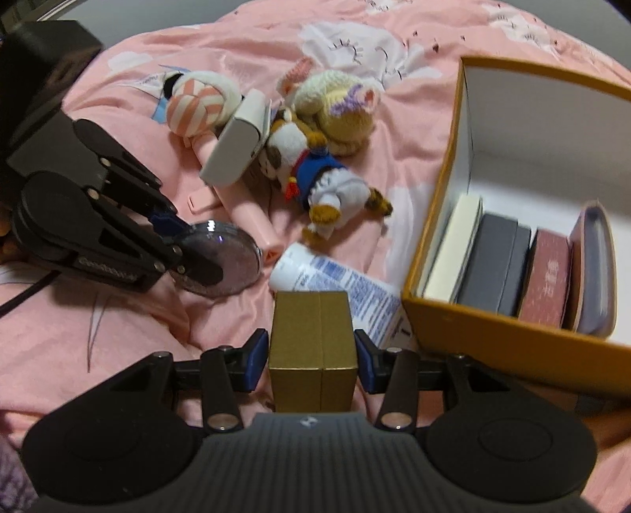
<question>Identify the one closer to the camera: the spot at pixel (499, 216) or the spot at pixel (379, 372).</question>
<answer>The spot at pixel (379, 372)</answer>
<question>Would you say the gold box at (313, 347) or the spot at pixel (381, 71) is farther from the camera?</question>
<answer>The spot at pixel (381, 71)</answer>
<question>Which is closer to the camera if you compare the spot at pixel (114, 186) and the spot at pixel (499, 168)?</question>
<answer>The spot at pixel (114, 186)</answer>
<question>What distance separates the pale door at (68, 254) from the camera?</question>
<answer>I don't see the pale door anywhere in the frame.</answer>
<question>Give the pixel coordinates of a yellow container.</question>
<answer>(489, 339)</answer>
